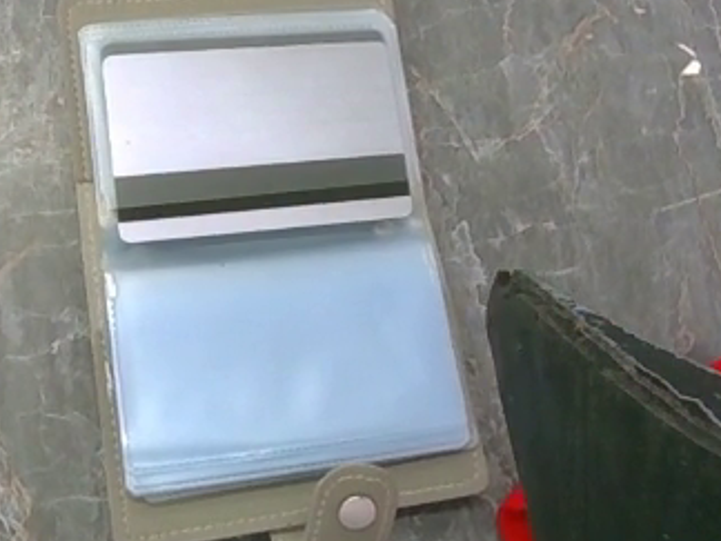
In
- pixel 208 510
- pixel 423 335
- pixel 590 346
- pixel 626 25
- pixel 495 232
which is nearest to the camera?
pixel 590 346

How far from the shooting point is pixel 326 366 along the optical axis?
10.53 inches

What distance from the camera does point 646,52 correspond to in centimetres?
33.4

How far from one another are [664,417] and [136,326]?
0.183 metres

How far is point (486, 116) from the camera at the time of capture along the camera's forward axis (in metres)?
0.311

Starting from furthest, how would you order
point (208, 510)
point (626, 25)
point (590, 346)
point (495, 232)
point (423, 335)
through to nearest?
1. point (626, 25)
2. point (495, 232)
3. point (423, 335)
4. point (208, 510)
5. point (590, 346)

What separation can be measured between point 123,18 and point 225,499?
0.139 m

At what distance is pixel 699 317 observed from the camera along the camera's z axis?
322 millimetres

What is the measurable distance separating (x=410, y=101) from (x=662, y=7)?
0.102 meters

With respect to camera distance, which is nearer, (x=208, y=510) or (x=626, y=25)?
(x=208, y=510)

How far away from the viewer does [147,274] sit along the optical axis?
0.259 meters

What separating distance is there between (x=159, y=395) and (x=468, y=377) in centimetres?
9.4

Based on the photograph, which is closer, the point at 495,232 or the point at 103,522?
the point at 103,522

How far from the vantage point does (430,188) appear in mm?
302

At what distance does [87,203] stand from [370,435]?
100mm

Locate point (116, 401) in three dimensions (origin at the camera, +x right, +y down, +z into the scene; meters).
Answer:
(-0.064, 0.034, 0.251)

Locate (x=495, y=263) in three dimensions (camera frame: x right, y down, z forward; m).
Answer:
(0.040, -0.003, 0.304)

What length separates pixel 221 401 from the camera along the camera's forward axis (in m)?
0.257

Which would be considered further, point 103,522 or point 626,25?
point 626,25

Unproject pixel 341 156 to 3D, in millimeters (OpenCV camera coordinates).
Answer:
(-6, -33, 279)

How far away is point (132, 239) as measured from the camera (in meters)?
0.257

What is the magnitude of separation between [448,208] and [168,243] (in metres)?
0.090

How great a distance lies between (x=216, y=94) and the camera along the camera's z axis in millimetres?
270
